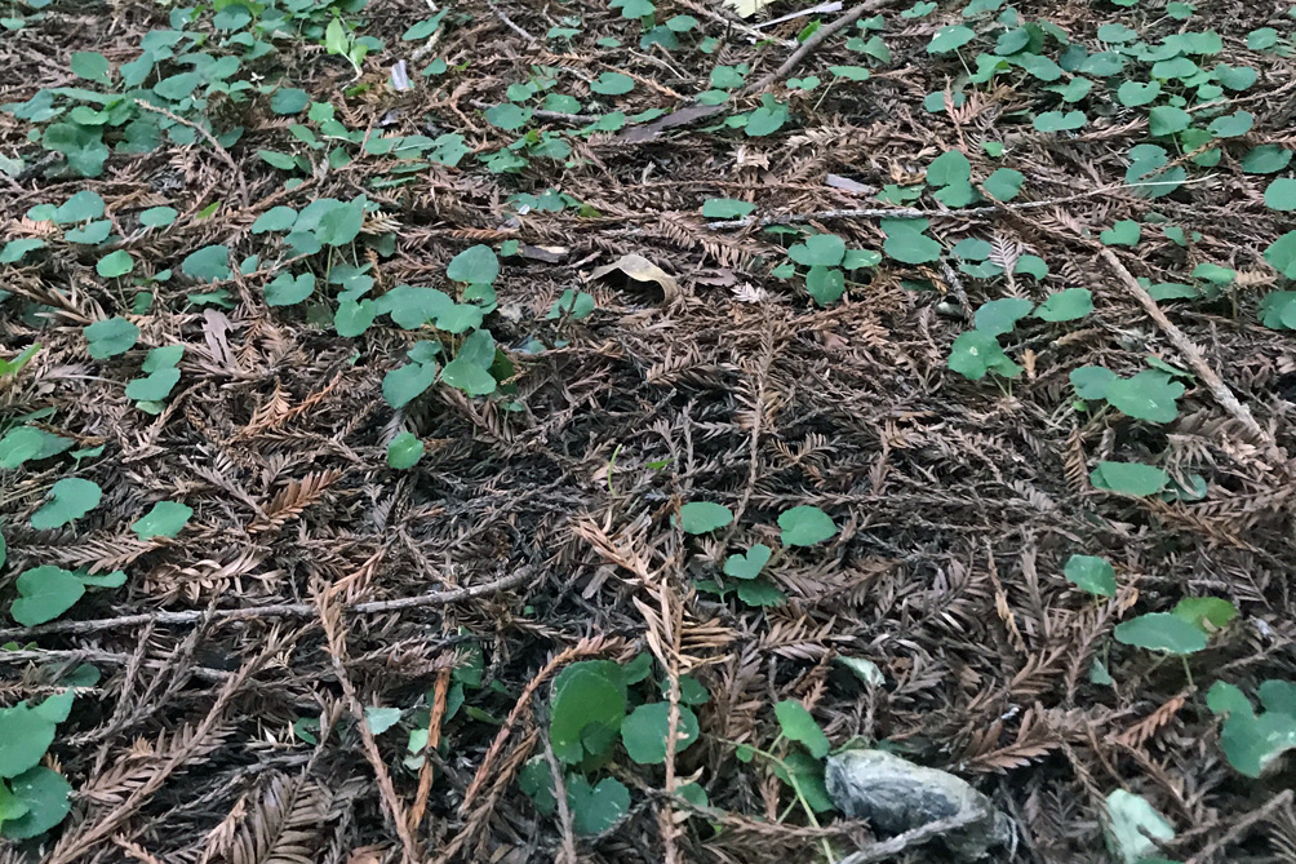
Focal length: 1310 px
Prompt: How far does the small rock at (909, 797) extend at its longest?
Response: Maybe 6.1cm.

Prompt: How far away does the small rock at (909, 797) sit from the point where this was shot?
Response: Estimated at 42.4cm.

